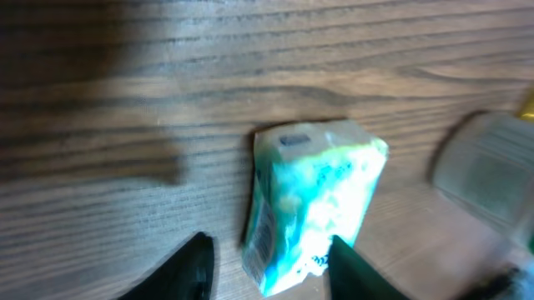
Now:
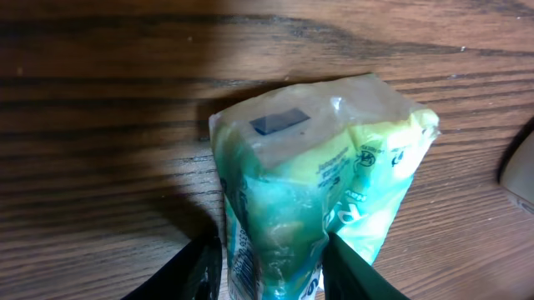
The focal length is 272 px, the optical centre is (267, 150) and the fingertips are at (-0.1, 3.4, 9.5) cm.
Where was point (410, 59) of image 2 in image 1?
[367, 104]
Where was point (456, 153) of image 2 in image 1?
[400, 161]
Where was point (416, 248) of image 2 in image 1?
[381, 236]
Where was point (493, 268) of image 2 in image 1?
[437, 252]
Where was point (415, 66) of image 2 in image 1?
[371, 108]
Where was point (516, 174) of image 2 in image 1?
[441, 175]
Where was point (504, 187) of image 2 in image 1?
[435, 185]
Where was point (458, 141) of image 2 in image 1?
[399, 152]
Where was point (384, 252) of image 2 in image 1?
[359, 241]
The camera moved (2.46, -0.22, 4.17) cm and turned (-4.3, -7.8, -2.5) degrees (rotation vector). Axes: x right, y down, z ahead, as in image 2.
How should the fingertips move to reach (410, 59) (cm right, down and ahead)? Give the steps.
In image 1: (367, 104)
Lens distortion: small
With the camera's turn undone = (367, 104) rotated by (4.3, 7.8, 2.5) degrees = (416, 85)
Parallax in y = 85 - 59 = 26 px
Pixels from centre = 85 - 150 = -65 px
Depth = (focal length * move down - pixels from centre * move ahead) / parallax = (272 * (-0.22) - (-65) * 4.17) / 26 = (-59.84 - (-271.05)) / 26 = 211.21 / 26 = 8.1 cm
Right of the camera = (x - centre x) * depth / focal length = (410 - 267) * 8.1 / 272 = 4.3 cm
Down from the camera = (y - centre y) * depth / focal length = (59 - 150) * 8.1 / 272 = -2.7 cm
Offset = (right, down, depth) - fingertips = (4.3, -2.7, 8.1) - (-0.1, 3.4, 9.5) = (4.4, -6.1, -1.4) cm
Between the fingers? no
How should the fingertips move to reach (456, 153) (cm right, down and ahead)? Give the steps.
In image 1: (400, 161)
Lens distortion: small
With the camera's turn undone = (400, 161) rotated by (4.3, 7.8, 2.5) degrees = (449, 148)
Parallax in x = 449 - 456 = -7 px, too small to triangulate
Depth by eye ~ 11.4 cm
Right of the camera = (x - centre x) * depth / focal length = (456 - 267) * 11.4 / 272 = 7.9 cm
Down from the camera = (y - centre y) * depth / focal length = (153 - 150) * 11.4 / 272 = 0.1 cm
Offset = (right, down, depth) - fingertips = (7.9, 0.1, 11.4) - (-0.1, 3.4, 9.5) = (8.0, -3.3, 1.9) cm
Between the fingers? no
